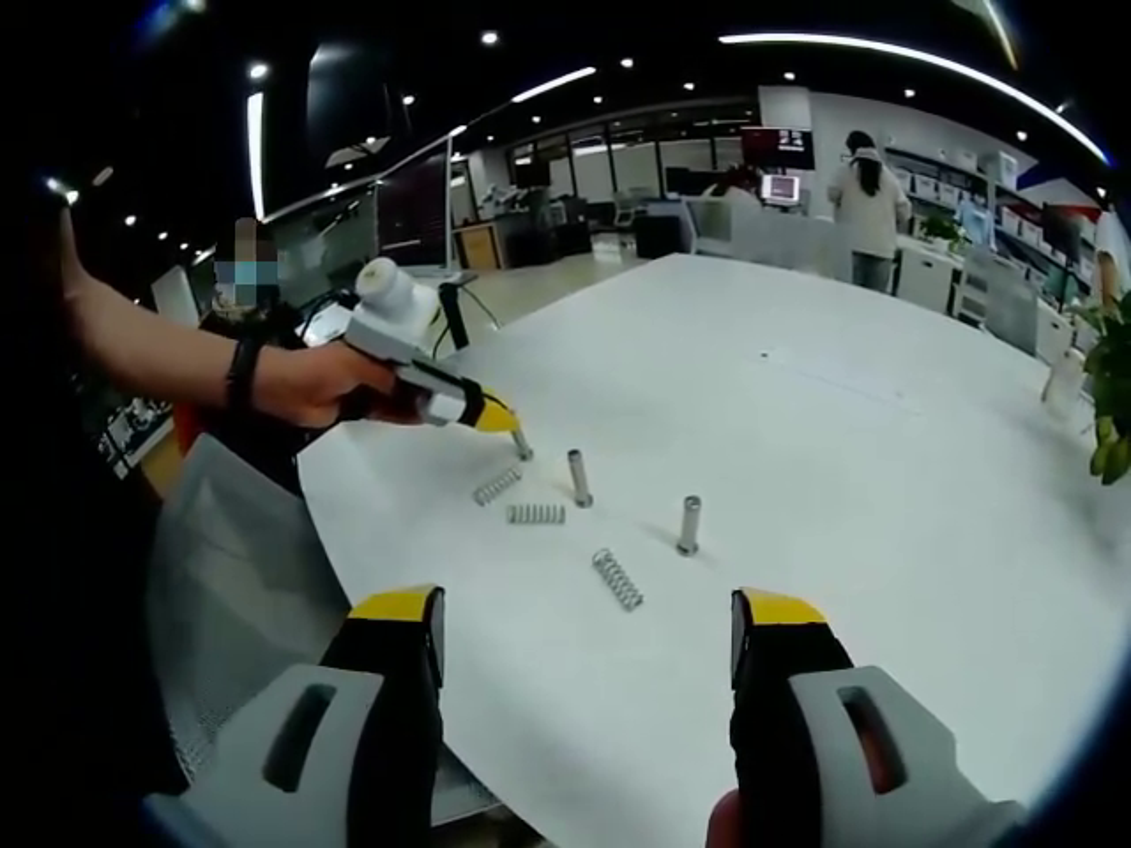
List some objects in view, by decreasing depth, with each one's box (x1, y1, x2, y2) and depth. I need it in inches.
1. grey mesh chair: [613, 191, 638, 230]; 188.0 in
2. black monitor: [514, 159, 551, 189]; 180.6 in
3. black monitor: [664, 166, 719, 196]; 166.5 in
4. white computer monitor: [762, 175, 801, 207]; 95.0 in
5. black monitor: [742, 127, 815, 170]; 85.5 in
6. black monitor: [376, 147, 449, 265]; 21.2 in
7. metal spring: [474, 466, 523, 505]; 14.2 in
8. metal spring: [507, 504, 566, 525]; 13.2 in
9. metal bolt: [567, 449, 594, 509]; 12.9 in
10. metal spring: [592, 548, 643, 611]; 10.8 in
11. metal bolt: [677, 496, 702, 556]; 10.6 in

